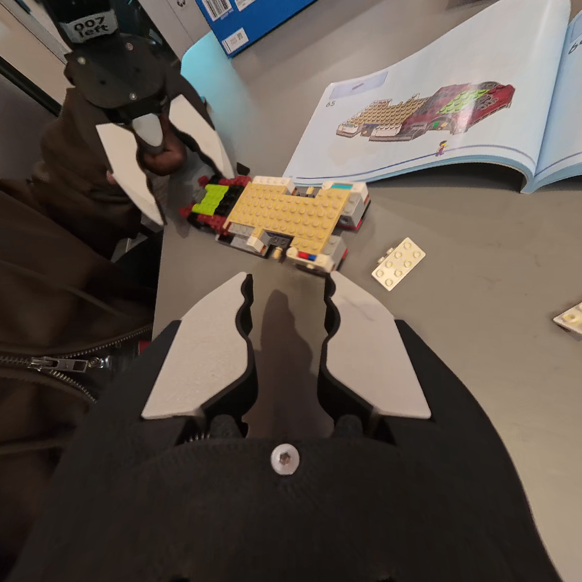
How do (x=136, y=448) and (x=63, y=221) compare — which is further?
(x=63, y=221)

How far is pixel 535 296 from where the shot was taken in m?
0.122

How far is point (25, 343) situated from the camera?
195 mm

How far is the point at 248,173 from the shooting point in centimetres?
26.1

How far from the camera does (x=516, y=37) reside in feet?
0.477

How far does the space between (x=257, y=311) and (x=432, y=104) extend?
189 mm

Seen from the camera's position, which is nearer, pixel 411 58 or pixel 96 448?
pixel 96 448

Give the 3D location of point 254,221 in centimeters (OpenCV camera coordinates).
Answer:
(-2.9, -5.5, 19.3)

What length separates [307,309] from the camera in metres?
0.174

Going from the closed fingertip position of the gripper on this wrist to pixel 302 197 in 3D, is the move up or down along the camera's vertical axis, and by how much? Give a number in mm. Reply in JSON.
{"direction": "up", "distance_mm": 60}

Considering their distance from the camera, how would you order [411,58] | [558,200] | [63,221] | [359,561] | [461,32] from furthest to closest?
[63,221] → [411,58] → [461,32] → [558,200] → [359,561]

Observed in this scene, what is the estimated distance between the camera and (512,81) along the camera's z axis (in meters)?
0.137

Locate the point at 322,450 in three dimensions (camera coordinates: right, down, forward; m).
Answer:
(0.007, 0.033, 0.051)

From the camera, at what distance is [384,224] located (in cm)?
17.3

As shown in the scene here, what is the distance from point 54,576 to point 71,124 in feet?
1.204

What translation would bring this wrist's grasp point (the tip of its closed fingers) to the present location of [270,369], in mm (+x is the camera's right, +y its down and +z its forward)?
(-13, 63, 25)

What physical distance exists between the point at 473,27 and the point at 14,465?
431 mm

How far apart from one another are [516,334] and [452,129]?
0.399ft

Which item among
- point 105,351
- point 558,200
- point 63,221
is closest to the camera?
point 558,200

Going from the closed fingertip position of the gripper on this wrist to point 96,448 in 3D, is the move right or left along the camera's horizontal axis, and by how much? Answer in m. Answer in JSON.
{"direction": "left", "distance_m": 0.043}

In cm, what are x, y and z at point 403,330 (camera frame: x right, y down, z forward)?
(4.1, 1.4, 8.8)

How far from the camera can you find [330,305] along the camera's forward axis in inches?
4.01

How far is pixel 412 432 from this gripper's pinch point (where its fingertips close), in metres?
0.101

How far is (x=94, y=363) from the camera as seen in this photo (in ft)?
0.743

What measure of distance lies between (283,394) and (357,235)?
0.402ft

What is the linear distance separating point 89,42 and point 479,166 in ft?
1.043

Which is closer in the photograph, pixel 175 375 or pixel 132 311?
pixel 175 375
